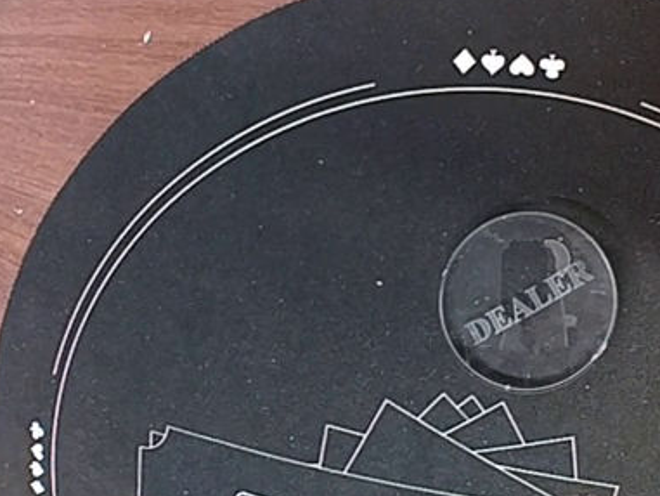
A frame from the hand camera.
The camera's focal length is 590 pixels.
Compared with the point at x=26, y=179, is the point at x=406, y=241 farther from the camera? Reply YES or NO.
NO
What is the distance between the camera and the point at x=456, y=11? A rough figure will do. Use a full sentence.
Measured from the camera, the point at x=456, y=11 is 21 cm away.
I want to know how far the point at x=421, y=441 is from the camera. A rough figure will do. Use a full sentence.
Looking through the camera, the point at x=421, y=441 is about 21 cm away.
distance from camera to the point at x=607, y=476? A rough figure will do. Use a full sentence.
The distance between the lens and the point at x=607, y=476 is 18 cm.
